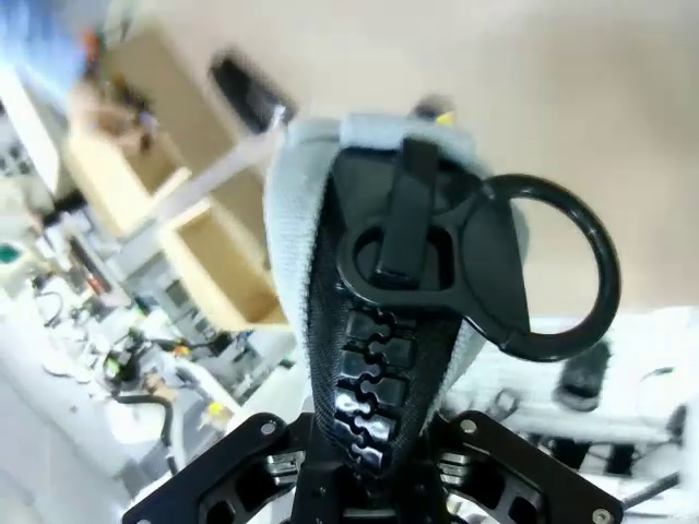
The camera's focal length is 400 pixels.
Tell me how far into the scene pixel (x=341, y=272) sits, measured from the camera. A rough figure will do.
8 cm.
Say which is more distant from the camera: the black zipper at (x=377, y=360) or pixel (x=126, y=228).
Pixel (x=126, y=228).
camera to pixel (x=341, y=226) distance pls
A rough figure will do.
8 cm.
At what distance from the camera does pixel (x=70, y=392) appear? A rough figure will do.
459 cm.
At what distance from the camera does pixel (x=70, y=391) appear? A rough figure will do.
460 cm.
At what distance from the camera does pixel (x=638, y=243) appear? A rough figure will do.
28 cm.
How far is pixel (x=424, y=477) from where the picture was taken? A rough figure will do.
8 cm.
